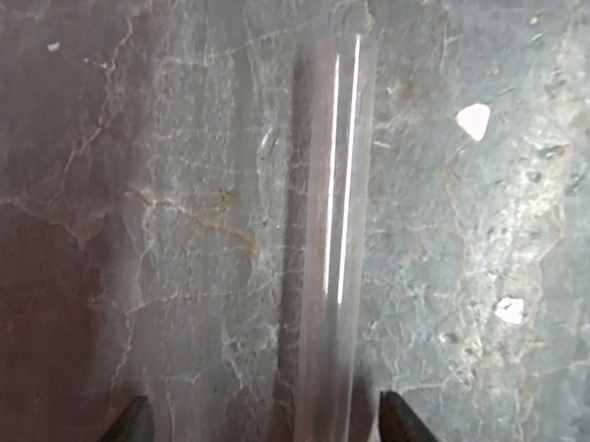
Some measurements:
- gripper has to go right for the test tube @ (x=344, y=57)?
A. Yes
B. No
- A
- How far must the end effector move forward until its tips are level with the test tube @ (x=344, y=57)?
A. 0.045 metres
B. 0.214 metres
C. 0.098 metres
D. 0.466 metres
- A
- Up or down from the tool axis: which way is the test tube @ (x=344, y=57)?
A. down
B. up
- B
